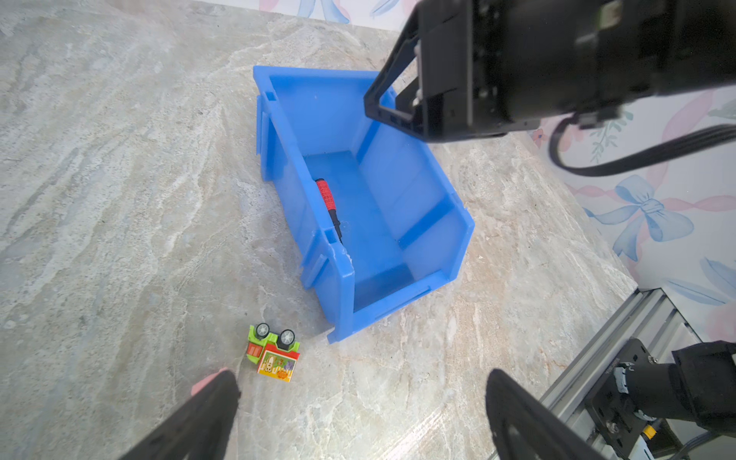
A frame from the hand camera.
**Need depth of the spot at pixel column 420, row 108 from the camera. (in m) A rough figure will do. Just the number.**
0.16

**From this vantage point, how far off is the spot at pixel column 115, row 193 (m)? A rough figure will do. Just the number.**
0.25

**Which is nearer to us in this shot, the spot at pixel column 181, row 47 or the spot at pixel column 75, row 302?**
spot at pixel column 75, row 302

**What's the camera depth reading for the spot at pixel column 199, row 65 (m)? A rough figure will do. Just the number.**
0.35

